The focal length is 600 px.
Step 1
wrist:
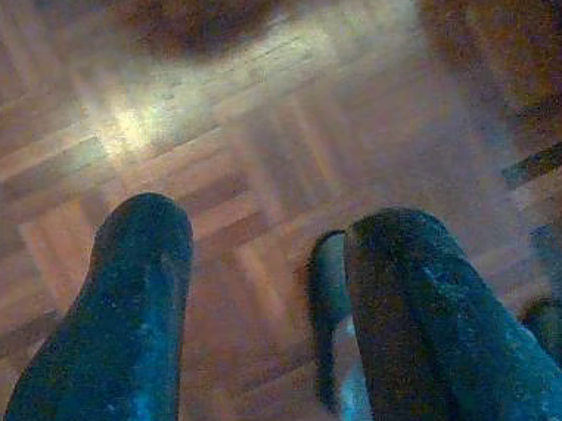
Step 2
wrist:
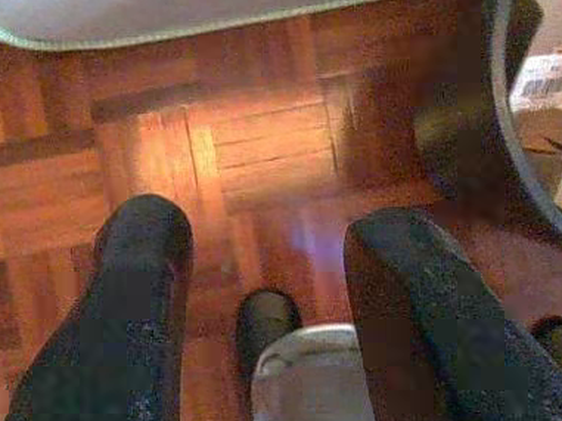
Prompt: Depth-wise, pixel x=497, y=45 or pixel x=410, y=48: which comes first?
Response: pixel x=497, y=45

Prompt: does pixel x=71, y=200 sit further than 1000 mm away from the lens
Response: No.

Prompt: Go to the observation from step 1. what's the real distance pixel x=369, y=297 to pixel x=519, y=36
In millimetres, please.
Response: 671

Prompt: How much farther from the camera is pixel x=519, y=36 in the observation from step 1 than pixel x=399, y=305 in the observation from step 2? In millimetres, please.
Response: 601

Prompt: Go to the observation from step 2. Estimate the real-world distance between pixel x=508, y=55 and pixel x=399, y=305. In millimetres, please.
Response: 361

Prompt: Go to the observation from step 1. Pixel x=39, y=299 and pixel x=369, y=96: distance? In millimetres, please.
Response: 422

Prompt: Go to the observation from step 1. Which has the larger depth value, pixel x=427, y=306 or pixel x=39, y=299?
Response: pixel x=39, y=299

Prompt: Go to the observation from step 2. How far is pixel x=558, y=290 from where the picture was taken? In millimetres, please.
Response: 663

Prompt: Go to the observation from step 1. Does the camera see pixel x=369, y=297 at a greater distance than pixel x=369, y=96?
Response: No.

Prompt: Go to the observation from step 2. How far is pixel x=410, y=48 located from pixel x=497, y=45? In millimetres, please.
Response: 293

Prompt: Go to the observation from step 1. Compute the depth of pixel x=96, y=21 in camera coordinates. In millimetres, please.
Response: 625

